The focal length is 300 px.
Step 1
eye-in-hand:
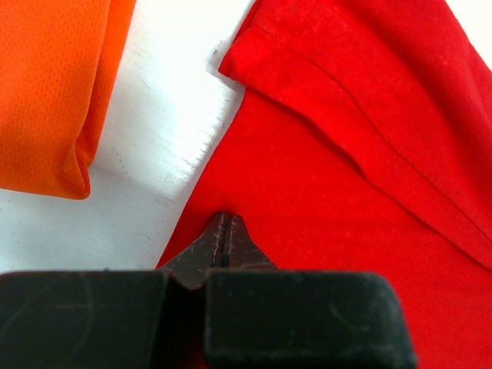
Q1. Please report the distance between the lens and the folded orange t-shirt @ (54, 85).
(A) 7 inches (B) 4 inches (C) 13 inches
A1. (B) 4 inches

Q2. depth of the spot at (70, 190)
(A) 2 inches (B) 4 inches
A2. (B) 4 inches

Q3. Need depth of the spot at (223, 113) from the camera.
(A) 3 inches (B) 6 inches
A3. (B) 6 inches

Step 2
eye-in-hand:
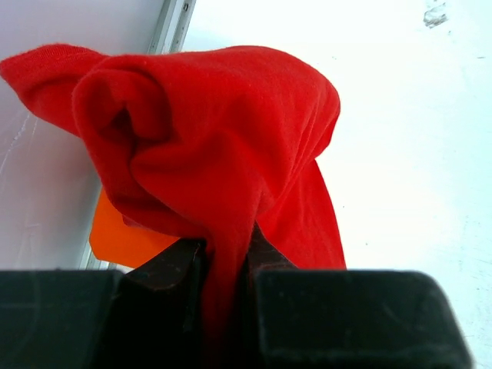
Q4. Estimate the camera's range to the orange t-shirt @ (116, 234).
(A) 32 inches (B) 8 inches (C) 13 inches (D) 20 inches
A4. (C) 13 inches

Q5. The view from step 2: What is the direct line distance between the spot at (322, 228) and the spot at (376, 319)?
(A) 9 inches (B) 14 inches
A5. (A) 9 inches

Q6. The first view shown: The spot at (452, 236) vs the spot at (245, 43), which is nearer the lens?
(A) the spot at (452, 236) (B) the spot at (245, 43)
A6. (B) the spot at (245, 43)

